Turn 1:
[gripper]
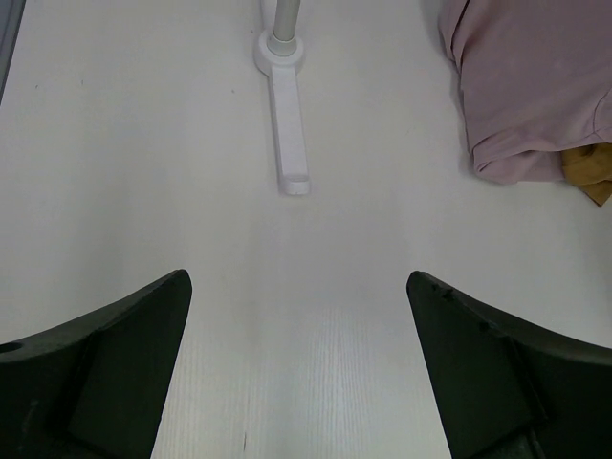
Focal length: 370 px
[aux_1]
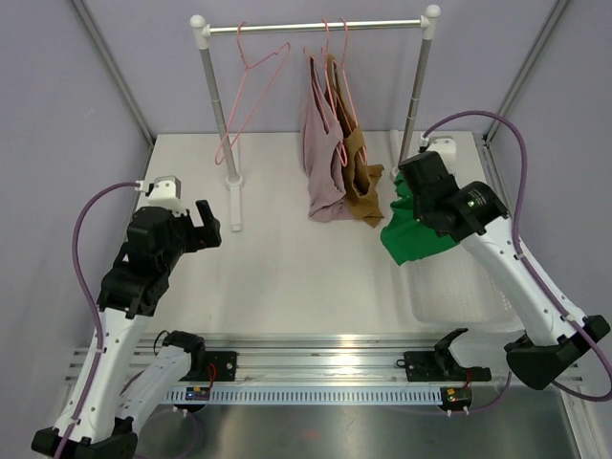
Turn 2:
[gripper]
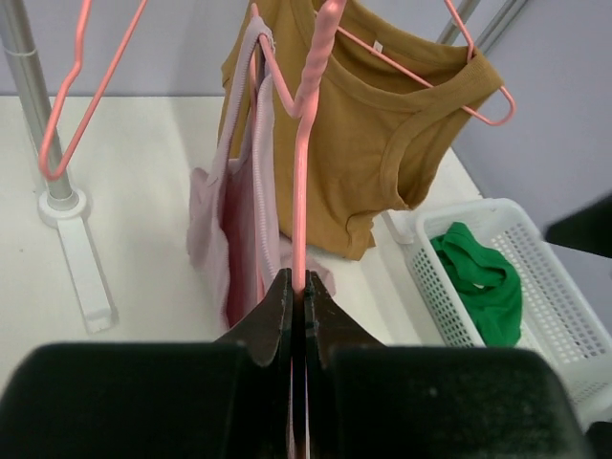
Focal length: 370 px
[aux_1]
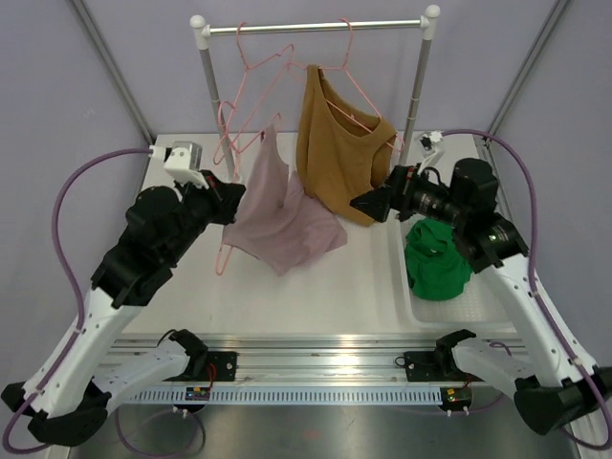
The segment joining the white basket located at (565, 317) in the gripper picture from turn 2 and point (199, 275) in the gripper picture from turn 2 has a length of 61.4 centimetres.
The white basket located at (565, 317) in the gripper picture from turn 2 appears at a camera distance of 63.7 centimetres.
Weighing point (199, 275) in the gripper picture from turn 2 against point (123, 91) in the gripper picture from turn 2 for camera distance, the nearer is point (199, 275) in the gripper picture from turn 2.
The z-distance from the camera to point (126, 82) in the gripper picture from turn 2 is 63.3 centimetres.
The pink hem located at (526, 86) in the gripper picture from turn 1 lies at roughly 39.1 centimetres from the camera.
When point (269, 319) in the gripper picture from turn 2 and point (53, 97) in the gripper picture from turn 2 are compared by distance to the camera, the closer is point (269, 319) in the gripper picture from turn 2.
